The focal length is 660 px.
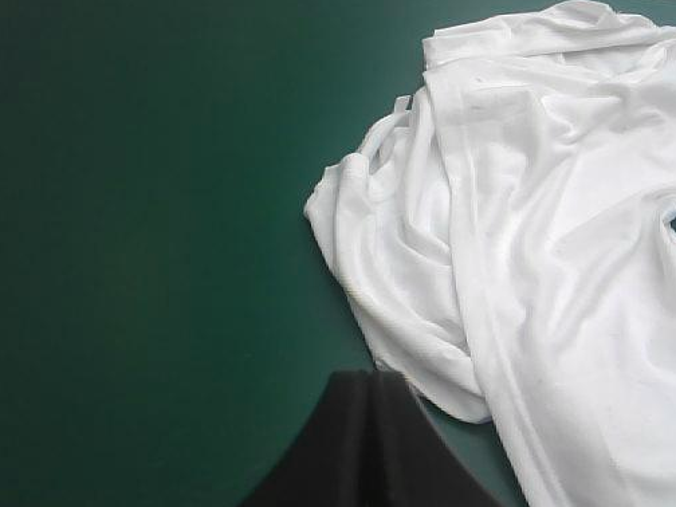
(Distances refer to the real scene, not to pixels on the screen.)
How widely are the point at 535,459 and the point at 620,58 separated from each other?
0.378 m

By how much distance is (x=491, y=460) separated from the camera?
400 millimetres

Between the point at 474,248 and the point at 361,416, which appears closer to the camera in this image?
the point at 361,416

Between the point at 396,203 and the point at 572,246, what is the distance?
132 mm

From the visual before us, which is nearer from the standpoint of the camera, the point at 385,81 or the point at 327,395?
the point at 327,395

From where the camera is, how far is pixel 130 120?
23.81 inches

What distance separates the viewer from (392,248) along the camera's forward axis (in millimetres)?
485

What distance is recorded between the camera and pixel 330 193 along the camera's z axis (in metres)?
0.526

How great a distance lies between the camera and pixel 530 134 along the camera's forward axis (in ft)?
1.697

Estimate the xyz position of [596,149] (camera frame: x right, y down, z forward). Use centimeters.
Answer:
(20.4, -8.2, 51.8)

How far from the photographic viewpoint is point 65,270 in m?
0.513

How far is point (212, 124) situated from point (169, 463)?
300 millimetres

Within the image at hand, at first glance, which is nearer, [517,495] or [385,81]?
[517,495]

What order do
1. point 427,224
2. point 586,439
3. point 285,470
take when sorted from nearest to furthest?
point 285,470, point 586,439, point 427,224

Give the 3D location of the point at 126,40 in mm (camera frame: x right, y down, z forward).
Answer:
(-211, -213, 672)

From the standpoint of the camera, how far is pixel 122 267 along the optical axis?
0.509 m

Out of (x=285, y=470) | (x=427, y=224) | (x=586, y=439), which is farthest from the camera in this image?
(x=427, y=224)

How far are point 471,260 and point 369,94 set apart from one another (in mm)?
207

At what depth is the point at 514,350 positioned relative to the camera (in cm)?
41.3

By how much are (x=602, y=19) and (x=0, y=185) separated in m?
0.541

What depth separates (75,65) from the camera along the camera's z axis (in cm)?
65.7

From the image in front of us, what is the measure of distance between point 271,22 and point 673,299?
45.8 centimetres

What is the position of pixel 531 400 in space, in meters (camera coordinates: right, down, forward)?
(0.115, 0.087, 0.392)
